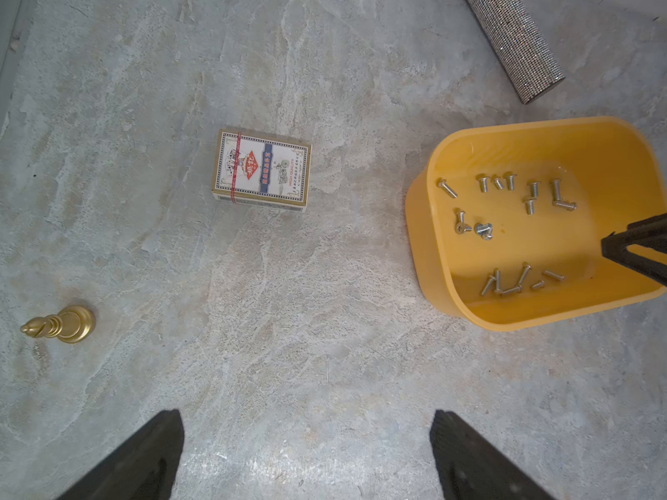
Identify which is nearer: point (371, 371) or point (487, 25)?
point (371, 371)

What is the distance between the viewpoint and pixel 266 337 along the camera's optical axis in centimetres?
25.0

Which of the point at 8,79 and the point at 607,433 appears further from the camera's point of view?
the point at 607,433

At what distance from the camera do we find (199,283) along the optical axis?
9.61 inches

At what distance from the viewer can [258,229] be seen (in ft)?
0.867

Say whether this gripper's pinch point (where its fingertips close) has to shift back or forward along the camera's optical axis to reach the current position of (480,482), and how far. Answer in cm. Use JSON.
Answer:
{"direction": "back", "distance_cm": 2.4}

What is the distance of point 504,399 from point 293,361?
218mm

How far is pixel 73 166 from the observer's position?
0.771 ft

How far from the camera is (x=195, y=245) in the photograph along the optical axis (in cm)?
24.9

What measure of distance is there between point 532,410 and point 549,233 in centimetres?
17.6

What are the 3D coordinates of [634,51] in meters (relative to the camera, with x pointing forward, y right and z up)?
(0.409, 0.384, 0.238)

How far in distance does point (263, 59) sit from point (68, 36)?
18.2 centimetres

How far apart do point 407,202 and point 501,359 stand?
180mm

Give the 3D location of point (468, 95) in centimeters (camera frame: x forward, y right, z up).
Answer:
(34.3, 15.2, 16.5)

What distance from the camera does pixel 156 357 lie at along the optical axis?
8.91 inches

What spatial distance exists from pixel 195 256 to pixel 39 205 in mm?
138

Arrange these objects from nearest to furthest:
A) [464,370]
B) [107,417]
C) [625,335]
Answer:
[107,417] → [464,370] → [625,335]

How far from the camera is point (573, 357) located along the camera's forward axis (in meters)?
0.319

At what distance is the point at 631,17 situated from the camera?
1.369 feet

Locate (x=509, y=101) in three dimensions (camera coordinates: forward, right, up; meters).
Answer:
(0.355, 0.203, 0.161)

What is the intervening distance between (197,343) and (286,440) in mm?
113

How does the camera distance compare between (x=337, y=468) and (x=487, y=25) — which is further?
(x=487, y=25)

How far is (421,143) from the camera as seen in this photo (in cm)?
32.0

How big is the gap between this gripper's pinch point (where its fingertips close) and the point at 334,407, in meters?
0.182

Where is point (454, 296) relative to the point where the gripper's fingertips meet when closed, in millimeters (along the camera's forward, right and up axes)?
(140, 104, 18)

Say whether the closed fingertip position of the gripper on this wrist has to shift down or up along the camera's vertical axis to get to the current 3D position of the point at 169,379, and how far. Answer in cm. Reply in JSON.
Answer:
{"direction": "down", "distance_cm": 5.0}

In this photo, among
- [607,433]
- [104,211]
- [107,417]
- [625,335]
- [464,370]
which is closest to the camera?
[107,417]
